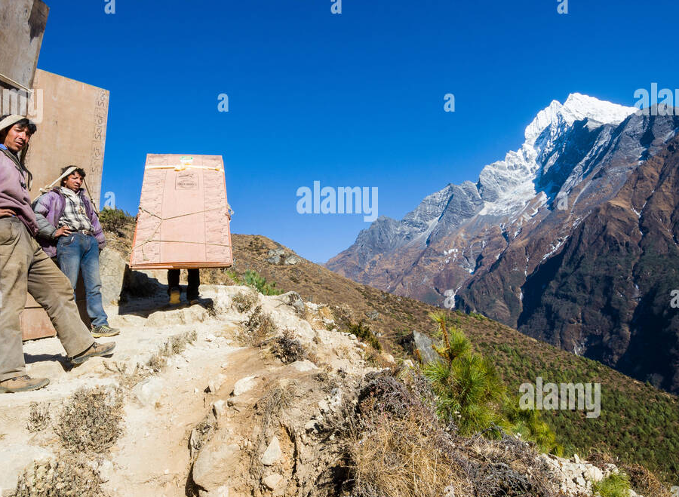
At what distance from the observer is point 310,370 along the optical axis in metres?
4.45

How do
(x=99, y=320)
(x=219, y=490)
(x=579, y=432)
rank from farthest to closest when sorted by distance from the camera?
(x=579, y=432), (x=99, y=320), (x=219, y=490)

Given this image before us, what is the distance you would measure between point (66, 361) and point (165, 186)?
4113mm

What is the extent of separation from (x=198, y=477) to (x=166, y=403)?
4.60 ft

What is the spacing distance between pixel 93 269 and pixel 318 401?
4.22 m

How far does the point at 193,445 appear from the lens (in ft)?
12.1

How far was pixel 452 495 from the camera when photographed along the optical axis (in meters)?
2.45

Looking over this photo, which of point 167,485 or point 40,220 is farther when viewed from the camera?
point 40,220

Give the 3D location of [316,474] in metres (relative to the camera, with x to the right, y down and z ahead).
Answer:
(-0.17, 1.61, 3.03)

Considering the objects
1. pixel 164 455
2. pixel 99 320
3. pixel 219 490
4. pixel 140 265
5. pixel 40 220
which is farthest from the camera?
pixel 140 265

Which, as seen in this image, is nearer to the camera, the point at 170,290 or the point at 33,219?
the point at 33,219

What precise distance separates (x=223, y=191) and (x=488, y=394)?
5.88 m

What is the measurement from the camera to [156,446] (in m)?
3.81

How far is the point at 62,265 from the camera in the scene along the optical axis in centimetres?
562

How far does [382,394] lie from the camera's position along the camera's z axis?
10.9 ft

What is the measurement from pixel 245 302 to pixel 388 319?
69.8 ft

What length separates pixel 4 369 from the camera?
3.92 meters

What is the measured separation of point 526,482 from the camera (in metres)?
2.78

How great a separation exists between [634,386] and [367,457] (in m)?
47.1

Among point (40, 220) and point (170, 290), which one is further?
point (170, 290)

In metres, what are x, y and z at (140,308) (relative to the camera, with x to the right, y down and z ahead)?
(-3.93, 1.18, 8.29)

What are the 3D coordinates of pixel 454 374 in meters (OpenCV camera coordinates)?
(1.50, 1.64, 5.51)

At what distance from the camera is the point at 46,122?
639 centimetres
